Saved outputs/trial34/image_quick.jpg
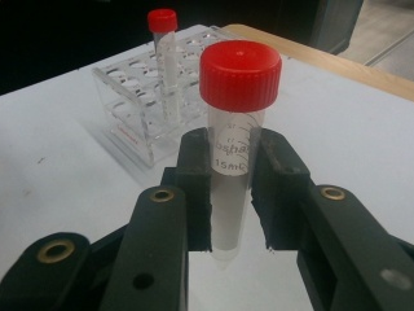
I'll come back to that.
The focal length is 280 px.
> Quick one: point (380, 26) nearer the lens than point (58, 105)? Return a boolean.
false
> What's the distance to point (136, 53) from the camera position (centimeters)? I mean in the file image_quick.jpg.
around 45.0 cm
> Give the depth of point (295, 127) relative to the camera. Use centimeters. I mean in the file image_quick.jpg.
around 31.1 cm
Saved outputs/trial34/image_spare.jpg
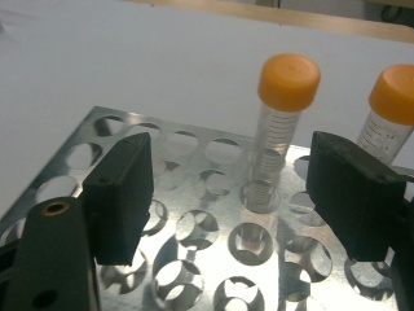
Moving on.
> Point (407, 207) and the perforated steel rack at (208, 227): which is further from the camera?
the perforated steel rack at (208, 227)
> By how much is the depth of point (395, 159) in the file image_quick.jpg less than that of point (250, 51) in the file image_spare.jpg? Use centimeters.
7.6 cm
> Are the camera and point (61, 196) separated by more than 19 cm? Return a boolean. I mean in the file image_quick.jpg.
true
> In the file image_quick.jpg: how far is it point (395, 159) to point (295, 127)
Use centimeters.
around 10.2 cm
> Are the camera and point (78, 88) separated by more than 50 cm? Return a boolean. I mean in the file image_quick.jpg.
false
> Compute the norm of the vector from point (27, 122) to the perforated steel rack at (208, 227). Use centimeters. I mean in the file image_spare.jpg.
around 24.1 cm
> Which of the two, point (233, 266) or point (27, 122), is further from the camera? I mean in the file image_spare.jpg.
point (27, 122)
